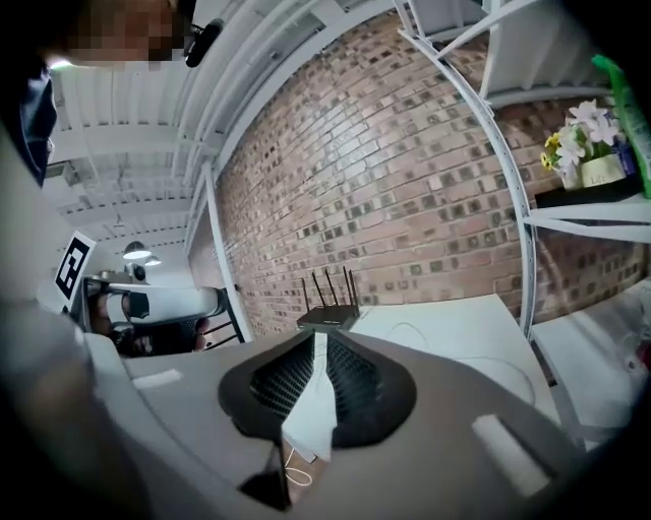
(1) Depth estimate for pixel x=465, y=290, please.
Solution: 45 cm
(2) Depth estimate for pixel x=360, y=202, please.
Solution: 65 cm
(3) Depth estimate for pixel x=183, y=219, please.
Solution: 324 cm
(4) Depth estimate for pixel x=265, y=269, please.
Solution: 122 cm
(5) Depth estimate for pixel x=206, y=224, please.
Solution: 220 cm
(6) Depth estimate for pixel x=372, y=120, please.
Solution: 52 cm
